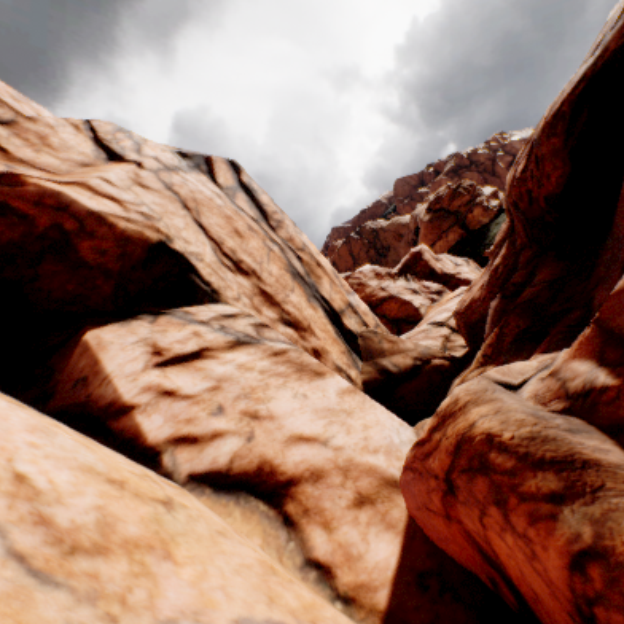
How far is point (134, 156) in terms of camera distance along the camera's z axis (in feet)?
54.9

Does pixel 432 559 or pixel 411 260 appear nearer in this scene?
pixel 432 559

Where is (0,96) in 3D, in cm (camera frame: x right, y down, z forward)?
(-871, -607, 1504)

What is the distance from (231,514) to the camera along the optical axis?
694cm

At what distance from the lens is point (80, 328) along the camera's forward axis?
10.9 metres

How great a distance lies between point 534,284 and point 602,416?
7.88m

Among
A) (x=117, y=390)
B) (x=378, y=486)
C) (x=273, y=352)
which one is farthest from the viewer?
(x=273, y=352)

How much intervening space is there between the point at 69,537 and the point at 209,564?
116 cm

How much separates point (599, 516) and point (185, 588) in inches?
127

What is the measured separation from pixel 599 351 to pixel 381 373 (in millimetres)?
13088

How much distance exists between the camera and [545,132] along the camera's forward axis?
10.2 m

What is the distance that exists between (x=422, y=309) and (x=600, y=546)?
29.0 metres

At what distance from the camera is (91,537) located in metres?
3.79

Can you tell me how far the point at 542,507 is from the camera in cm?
428

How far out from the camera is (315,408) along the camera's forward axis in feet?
30.0

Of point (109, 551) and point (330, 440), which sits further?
point (330, 440)

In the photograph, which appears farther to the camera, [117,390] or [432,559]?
[117,390]

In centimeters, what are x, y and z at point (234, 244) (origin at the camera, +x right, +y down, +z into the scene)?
(-241, -215, 1655)

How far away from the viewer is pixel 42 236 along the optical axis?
447 inches

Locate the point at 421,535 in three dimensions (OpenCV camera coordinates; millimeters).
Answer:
(1452, 2946, 6574)

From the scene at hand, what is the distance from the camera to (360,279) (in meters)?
35.8

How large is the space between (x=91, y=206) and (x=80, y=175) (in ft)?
7.04

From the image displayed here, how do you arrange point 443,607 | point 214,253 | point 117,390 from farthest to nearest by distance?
point 214,253
point 117,390
point 443,607
